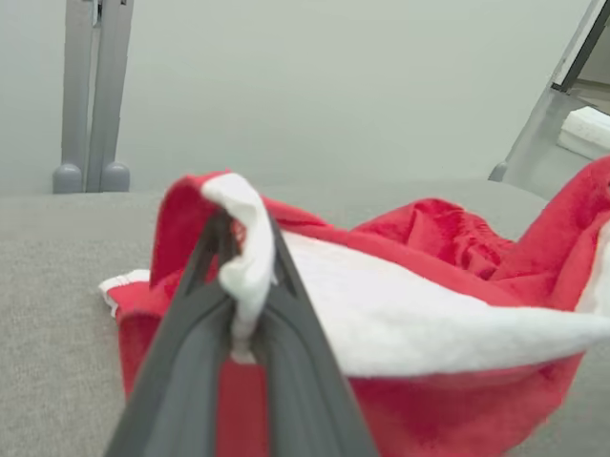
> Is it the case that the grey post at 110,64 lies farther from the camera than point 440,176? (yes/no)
No
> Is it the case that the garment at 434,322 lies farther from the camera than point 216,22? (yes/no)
No
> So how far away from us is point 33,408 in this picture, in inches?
7.6in, roughly.
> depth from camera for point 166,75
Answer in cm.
The camera is 61.4cm from point 166,75.
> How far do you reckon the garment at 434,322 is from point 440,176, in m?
That's roughly 1.026m.
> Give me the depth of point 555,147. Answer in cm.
Close to 274.8cm.
